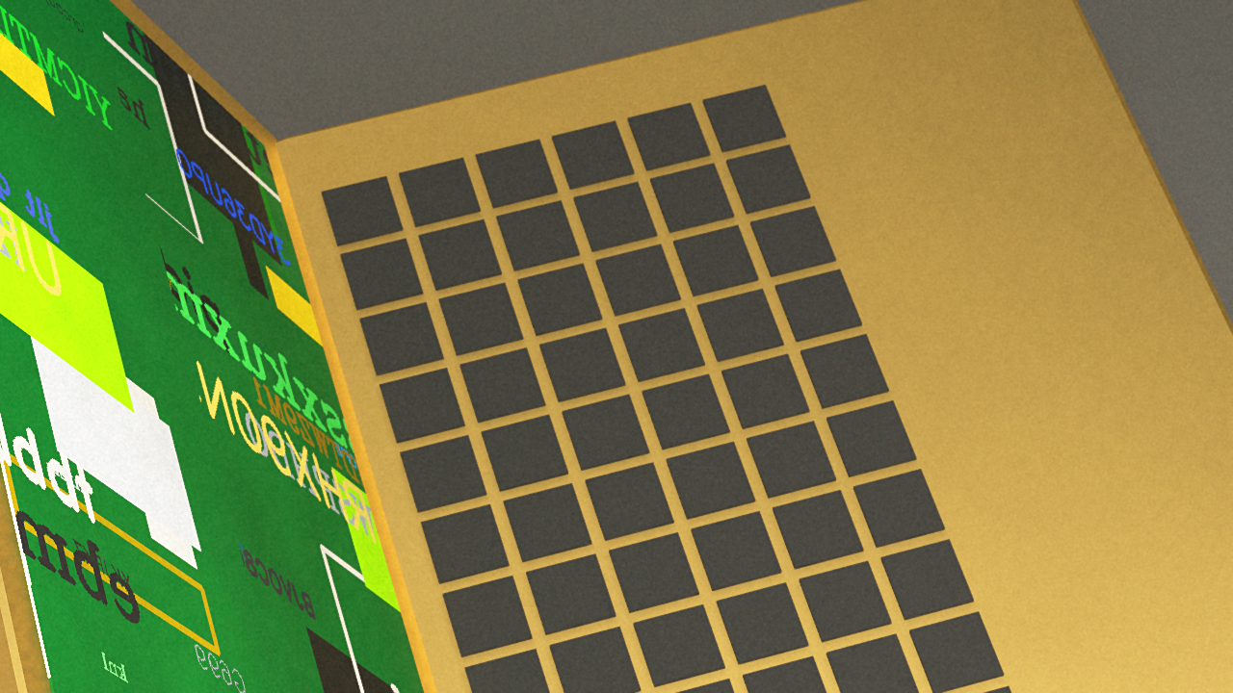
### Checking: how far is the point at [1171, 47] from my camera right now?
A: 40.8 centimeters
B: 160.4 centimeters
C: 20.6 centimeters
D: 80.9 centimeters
D

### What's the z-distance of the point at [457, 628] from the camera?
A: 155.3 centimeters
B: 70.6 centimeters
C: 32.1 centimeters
B

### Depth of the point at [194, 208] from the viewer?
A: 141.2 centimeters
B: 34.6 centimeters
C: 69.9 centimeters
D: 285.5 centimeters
C

